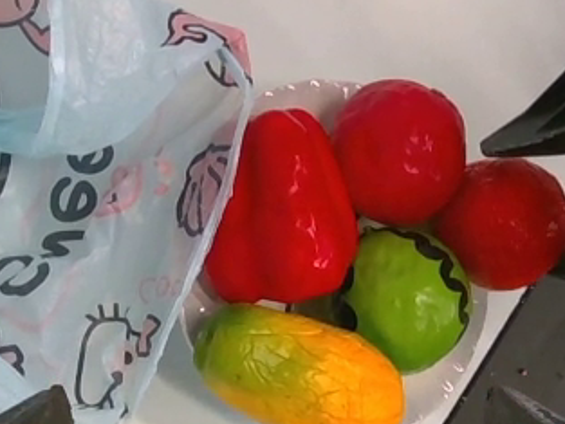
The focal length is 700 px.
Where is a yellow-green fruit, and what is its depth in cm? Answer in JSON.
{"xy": [302, 376], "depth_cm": 32.5}
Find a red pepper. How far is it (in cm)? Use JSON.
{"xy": [286, 237], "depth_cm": 32.8}
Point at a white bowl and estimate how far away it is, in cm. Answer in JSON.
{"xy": [318, 96], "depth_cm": 39.6}
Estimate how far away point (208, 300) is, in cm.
36.0
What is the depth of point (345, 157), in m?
0.360
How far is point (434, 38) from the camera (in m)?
0.487
